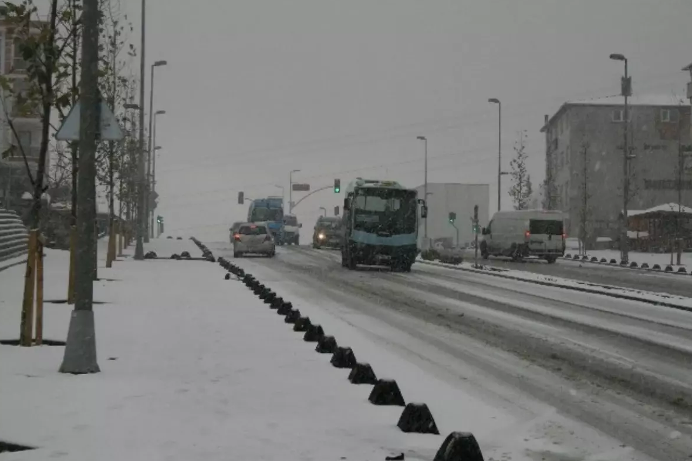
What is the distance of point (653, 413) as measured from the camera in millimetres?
7715

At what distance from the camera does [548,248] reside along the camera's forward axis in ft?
146

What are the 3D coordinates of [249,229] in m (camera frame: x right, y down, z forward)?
(-4.65, -0.03, 43.71)

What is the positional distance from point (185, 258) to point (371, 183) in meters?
8.41

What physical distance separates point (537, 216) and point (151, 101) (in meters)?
25.9

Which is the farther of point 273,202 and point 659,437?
point 273,202

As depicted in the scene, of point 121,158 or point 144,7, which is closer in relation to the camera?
point 121,158

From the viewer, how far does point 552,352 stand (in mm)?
11621

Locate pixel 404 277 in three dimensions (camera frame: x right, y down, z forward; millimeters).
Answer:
(1865, 1507, 29066)

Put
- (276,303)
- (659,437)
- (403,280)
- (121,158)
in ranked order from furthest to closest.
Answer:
(121,158) > (403,280) > (276,303) > (659,437)

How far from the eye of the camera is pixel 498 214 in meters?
47.0

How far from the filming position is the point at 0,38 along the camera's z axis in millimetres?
62024

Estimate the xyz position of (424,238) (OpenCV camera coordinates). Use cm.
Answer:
(524, 55, 6079)

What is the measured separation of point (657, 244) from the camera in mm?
62441

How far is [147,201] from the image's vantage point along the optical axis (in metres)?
49.4

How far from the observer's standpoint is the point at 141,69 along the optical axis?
37049 mm

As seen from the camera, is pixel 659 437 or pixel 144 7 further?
pixel 144 7

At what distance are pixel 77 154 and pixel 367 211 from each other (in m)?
16.4

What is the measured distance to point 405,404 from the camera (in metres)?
7.76

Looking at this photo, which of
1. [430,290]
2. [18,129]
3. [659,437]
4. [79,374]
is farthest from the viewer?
[18,129]

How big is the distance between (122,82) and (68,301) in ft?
38.5

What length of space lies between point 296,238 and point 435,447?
65719mm

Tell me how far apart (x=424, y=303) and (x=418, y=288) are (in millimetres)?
4930
